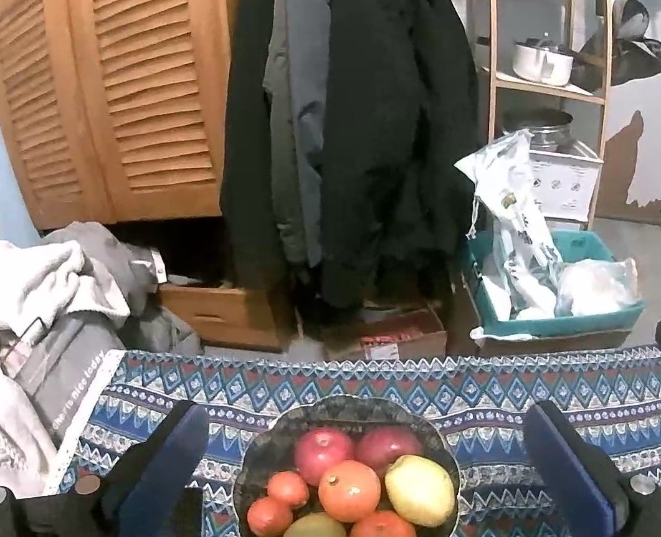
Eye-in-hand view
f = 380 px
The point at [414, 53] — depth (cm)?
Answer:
56.4
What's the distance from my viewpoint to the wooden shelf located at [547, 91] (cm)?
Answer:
68.0
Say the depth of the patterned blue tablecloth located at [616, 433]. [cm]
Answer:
37.7
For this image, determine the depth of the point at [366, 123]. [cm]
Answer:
55.3
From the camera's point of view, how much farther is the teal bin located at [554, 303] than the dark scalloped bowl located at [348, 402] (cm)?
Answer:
20.3
